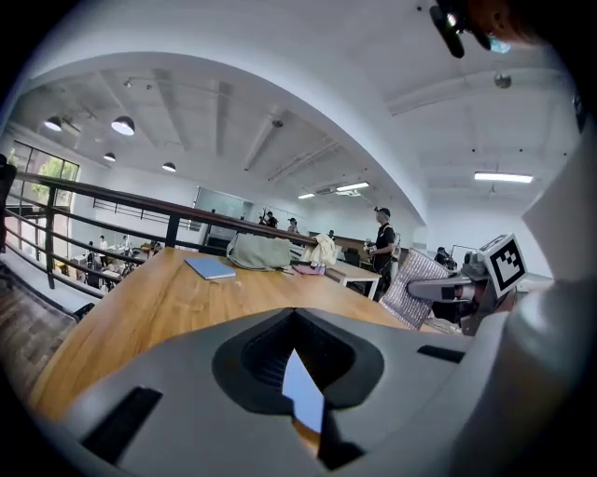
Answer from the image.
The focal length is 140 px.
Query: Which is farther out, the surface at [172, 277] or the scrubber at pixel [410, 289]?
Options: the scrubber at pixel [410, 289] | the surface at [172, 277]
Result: the surface at [172, 277]
